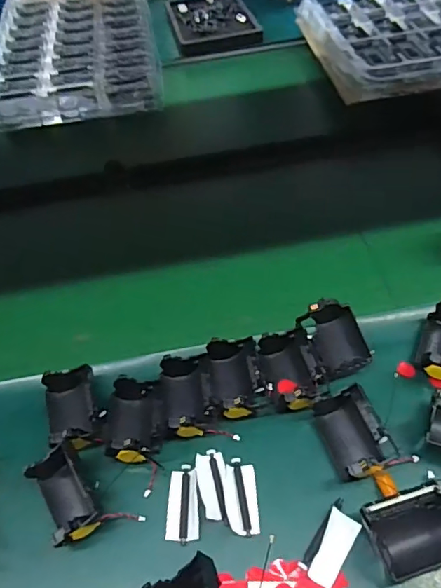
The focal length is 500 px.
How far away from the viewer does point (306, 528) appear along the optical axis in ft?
1.320

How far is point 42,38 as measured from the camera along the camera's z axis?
3.075ft

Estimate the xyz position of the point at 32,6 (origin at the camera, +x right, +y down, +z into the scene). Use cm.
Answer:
(-38.5, -58.7, 104.2)

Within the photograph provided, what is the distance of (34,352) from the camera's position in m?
0.560

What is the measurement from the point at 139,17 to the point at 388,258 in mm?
728

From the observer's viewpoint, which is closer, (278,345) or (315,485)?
(315,485)

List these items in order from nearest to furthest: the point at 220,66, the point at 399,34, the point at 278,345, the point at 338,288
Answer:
the point at 278,345 < the point at 338,288 < the point at 399,34 < the point at 220,66

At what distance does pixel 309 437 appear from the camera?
0.448 metres

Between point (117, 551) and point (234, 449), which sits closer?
point (117, 551)

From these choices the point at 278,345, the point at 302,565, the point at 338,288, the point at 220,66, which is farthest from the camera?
the point at 220,66

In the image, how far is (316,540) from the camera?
15.33 inches

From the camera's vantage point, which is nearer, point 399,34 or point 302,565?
point 302,565

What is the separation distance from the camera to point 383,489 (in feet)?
1.354

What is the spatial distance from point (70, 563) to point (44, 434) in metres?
0.116

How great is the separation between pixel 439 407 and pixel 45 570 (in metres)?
0.360

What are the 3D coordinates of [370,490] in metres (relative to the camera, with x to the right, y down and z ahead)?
(0.126, 0.165, 0.415)

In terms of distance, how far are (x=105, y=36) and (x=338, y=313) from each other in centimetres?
74.7

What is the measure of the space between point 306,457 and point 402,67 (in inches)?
23.00

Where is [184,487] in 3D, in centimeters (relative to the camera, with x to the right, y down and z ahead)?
(-3.1, 16.6, 42.3)

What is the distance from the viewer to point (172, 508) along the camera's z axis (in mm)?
415

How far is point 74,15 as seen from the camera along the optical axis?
1.004 meters

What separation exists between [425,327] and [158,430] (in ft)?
0.917

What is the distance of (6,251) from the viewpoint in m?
0.826
